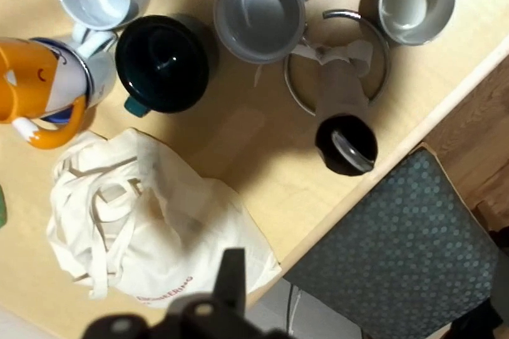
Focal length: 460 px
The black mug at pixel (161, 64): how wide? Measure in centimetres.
roughly 10.2 centimetres
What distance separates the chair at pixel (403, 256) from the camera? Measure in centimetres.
roughly 103.4 centimetres
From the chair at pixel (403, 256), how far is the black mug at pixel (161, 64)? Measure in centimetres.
roughly 70.3 centimetres
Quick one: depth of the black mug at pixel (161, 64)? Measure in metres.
roughly 0.535 metres
